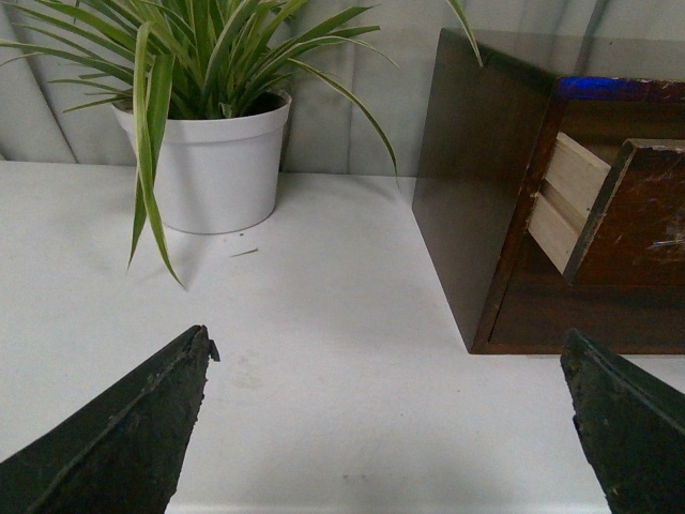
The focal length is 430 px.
In the actual world, point <343, 429> is how far from point <393, 364>?
~72 mm.

How far does the camera sit from point <430, 332>?
~369 mm.

what is distance of point <534, 250> to the camera
~288 mm.

Estimate how far from the lens point <393, 364> is.
~336 mm.

